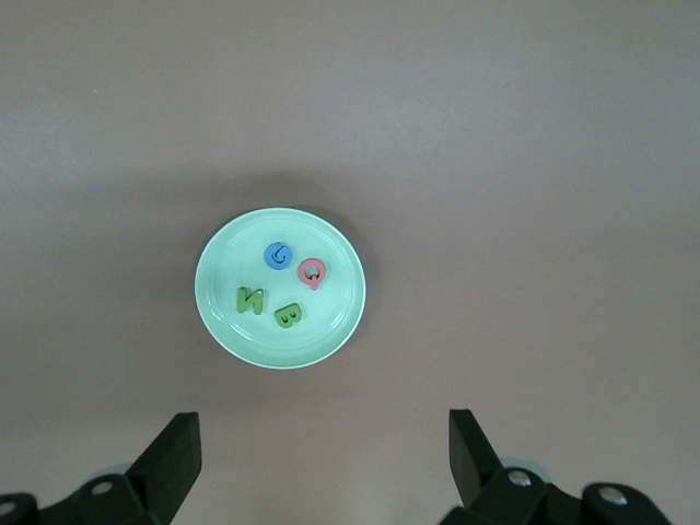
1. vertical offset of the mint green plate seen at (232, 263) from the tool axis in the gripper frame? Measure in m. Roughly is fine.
up: 0.02
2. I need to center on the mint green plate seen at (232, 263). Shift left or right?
left
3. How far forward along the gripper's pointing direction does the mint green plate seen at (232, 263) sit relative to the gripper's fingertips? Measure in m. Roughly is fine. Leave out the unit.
0.35
